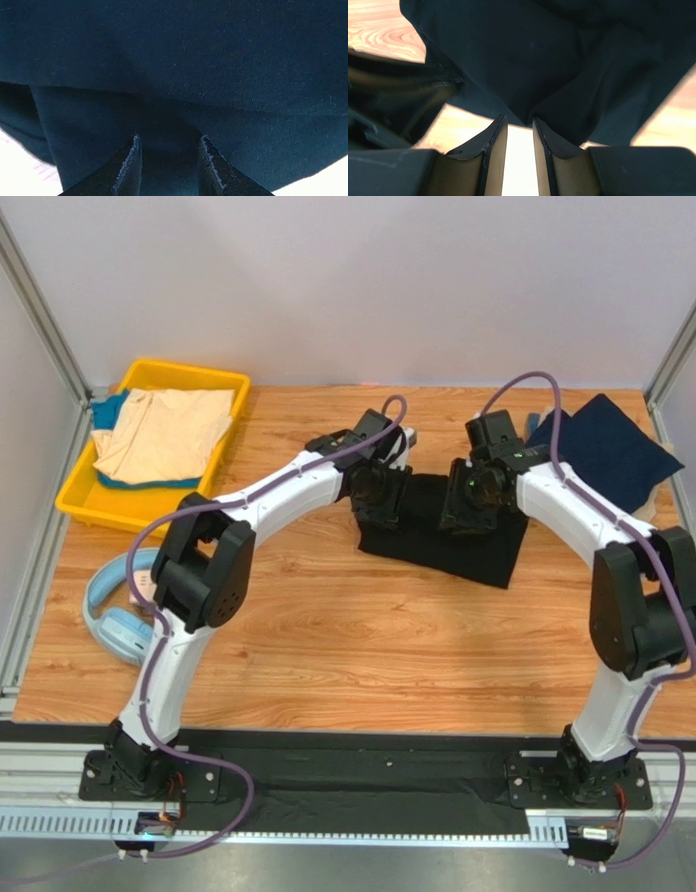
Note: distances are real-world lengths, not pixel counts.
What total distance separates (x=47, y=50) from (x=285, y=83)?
84 mm

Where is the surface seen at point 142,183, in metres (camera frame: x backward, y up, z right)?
(-0.153, -0.037, -0.014)

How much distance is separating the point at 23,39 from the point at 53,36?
10mm

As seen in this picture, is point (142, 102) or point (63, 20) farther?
point (142, 102)

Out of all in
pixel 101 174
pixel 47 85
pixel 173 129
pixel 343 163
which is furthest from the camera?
pixel 343 163

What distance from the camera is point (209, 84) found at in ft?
0.407

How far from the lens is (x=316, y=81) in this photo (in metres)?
0.128

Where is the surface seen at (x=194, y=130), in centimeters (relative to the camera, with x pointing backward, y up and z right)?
(-14.8, -1.4, 0.8)

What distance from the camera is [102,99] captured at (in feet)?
0.449

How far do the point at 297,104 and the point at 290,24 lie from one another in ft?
0.095

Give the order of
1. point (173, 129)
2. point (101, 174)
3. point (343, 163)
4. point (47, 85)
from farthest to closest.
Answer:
point (343, 163) > point (173, 129) > point (47, 85) > point (101, 174)

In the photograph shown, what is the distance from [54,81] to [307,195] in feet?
0.646

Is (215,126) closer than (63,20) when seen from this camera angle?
No

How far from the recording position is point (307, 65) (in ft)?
0.417

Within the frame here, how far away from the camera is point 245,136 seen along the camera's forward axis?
150 millimetres

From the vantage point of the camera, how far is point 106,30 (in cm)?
12.0

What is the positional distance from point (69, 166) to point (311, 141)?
10.5 cm

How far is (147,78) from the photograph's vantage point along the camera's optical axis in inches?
4.86

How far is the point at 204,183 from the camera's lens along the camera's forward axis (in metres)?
0.118

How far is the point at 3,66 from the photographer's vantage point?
11.8 centimetres

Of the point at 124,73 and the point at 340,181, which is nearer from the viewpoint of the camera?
the point at 124,73

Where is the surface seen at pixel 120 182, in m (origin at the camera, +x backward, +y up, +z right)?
(-0.096, -0.023, -0.015)
